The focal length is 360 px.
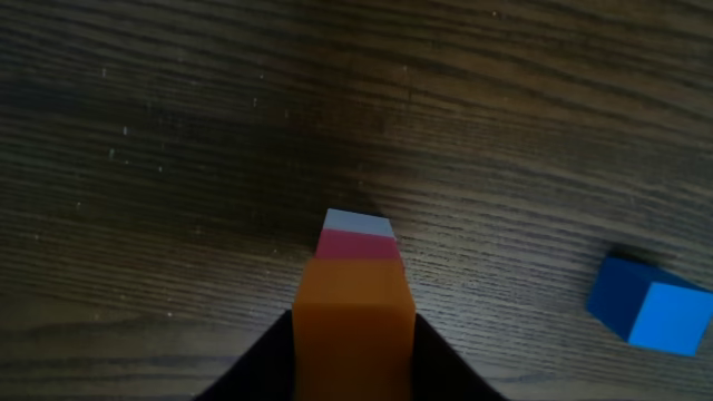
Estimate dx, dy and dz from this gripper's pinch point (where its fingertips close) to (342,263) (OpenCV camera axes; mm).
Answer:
(-2, -19, 1)

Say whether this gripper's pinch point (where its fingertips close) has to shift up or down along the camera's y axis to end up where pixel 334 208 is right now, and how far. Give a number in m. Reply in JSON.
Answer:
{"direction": "up", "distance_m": 0.033}

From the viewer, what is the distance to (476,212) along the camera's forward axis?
152 millimetres

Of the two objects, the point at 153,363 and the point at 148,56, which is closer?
the point at 148,56

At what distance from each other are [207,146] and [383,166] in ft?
0.236

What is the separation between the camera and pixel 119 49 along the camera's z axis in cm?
13.9

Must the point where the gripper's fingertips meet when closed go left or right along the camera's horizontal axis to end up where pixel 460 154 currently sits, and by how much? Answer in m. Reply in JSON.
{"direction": "right", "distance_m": 0.045}

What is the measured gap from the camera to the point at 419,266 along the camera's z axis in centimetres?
15.6

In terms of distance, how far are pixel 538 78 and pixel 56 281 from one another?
22.1 cm

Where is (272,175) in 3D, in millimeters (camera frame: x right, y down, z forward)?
(-32, -11, 149)

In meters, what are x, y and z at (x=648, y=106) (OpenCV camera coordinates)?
(0.120, -0.038, 0.143)

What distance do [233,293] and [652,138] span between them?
187mm

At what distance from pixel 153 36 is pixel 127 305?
11.5 centimetres

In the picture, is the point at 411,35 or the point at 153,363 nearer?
the point at 411,35

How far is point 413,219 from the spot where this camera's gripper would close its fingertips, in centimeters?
6.8

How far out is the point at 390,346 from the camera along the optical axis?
0.255 ft

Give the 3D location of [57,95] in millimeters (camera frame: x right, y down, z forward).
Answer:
(-117, -42, 142)

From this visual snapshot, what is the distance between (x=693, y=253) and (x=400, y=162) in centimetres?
13.4

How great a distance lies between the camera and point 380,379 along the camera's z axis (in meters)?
0.079

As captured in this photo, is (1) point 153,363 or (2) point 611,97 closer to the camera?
(2) point 611,97

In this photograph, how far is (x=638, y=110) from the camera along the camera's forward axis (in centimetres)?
14.3

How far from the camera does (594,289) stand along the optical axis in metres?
0.156

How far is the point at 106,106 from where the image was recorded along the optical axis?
0.470ft

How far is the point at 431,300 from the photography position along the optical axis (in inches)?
6.27
